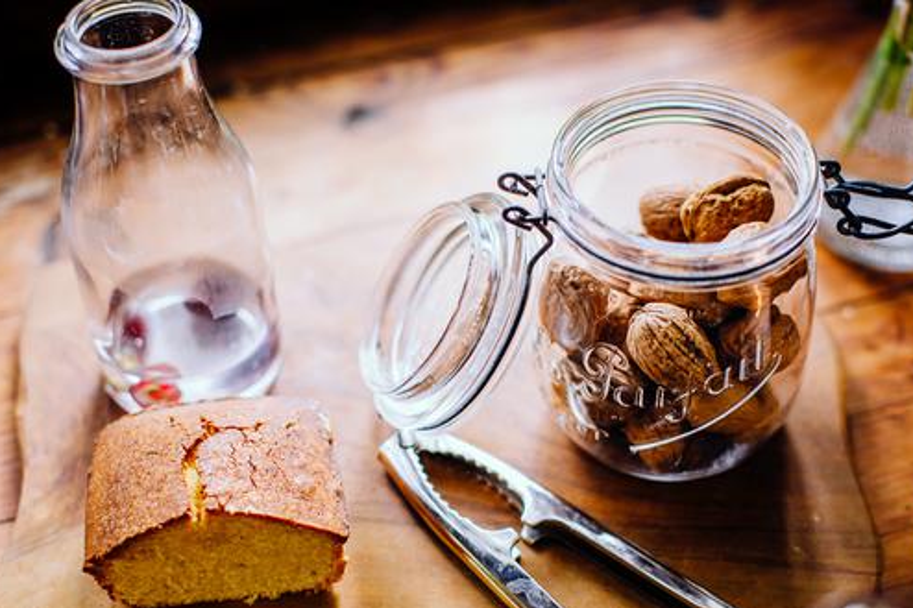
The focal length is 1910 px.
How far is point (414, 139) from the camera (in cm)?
89.7
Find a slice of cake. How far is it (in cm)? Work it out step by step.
Location: (215, 503)
Endpoints: (85, 520), (340, 486)
Span in pixels = sqrt((340 - 85)^2 + (520 - 486)^2) = 257 px
Physical span ≈ 9.4 cm
Distance from the camera = focal length * physical span / span in pixels = 1910 * 9.4 / 257 = 69.9 cm
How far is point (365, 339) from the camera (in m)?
0.788
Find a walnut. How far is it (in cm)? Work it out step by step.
Location: (725, 207)
Endpoints: (682, 224), (771, 189)
Span in pixels = sqrt((771 - 682)^2 + (224 - 189)^2) = 96 px
Physical span ≈ 3.5 cm
Distance from the camera = focal length * physical span / span in pixels = 1910 * 3.5 / 96 = 69.6 cm
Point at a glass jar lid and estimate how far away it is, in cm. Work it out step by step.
Location: (446, 313)
Endpoints: (400, 429), (496, 194)
Span in pixels = sqrt((496 - 400)^2 + (429 - 194)^2) = 254 px
Physical span ≈ 9.7 cm
Distance from the camera = focal length * physical span / span in pixels = 1910 * 9.7 / 254 = 72.9 cm
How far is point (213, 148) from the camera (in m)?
0.757
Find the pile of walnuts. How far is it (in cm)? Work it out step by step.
Location: (673, 342)
Endpoints: (607, 453), (769, 187)
Span in pixels = sqrt((769 - 607)^2 + (453 - 187)^2) = 311 px
Physical span ≈ 11.6 cm
Distance from the camera = focal length * physical span / span in pixels = 1910 * 11.6 / 311 = 71.2 cm
